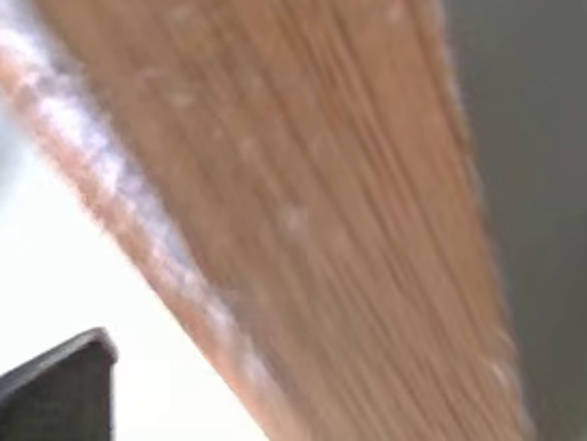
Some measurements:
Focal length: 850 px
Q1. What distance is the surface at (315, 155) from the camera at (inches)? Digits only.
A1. 2.9

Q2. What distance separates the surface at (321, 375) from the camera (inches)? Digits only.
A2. 3.4

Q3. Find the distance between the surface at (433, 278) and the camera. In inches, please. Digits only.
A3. 3.1

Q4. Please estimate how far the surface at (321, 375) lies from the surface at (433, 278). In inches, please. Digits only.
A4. 0.7

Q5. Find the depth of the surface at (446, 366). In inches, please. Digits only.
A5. 3.4

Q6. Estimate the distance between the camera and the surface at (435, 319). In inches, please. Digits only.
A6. 3.2

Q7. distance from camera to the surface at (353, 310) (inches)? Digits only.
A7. 3.2

